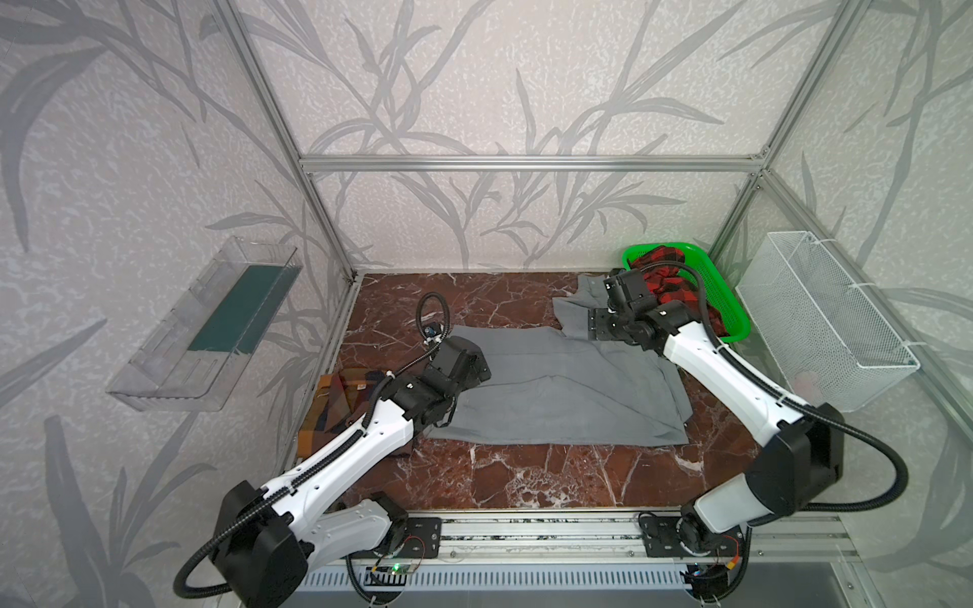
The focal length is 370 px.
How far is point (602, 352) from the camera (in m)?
1.036
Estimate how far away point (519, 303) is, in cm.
117.1
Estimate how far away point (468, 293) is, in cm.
120.1
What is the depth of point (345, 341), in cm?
107.8
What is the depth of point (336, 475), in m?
0.449
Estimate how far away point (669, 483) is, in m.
0.832
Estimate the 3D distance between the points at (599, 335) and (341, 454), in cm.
50.5
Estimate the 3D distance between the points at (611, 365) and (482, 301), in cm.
43.1
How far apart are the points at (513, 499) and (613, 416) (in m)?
0.312
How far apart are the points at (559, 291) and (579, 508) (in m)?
0.627
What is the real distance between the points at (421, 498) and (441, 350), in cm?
41.3
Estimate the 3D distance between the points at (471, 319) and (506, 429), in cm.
35.5
